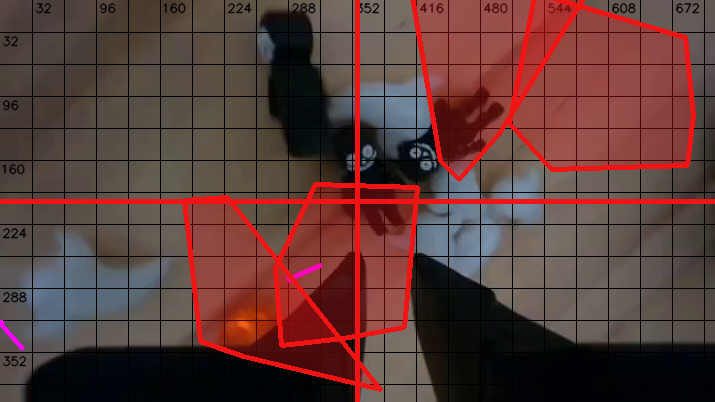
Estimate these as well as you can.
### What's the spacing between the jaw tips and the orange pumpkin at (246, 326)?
Something like 5.2 cm.

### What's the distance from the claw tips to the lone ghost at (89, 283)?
The fingertips are 8.4 cm from the lone ghost at (89, 283).

